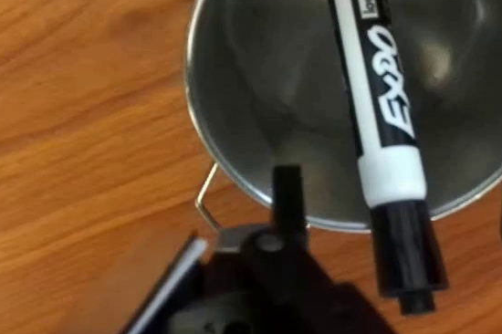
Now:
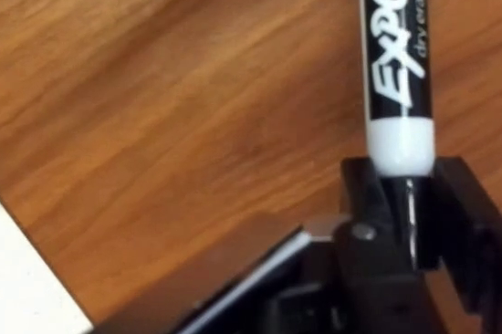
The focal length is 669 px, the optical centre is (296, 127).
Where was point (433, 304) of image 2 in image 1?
on the gripper
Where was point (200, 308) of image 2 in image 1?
on the gripper
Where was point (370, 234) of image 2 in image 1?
on the gripper
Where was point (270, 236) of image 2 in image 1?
on the gripper
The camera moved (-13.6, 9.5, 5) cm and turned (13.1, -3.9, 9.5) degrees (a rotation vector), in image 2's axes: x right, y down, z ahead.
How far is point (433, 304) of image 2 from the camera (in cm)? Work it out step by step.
Same point in image 1: it moves with the camera, so can't triangulate
Estimated depth ~ 9.9 cm
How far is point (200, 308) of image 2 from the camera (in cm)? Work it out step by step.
Same point in image 1: it moves with the camera, so can't triangulate
Estimated depth ~ 10.3 cm
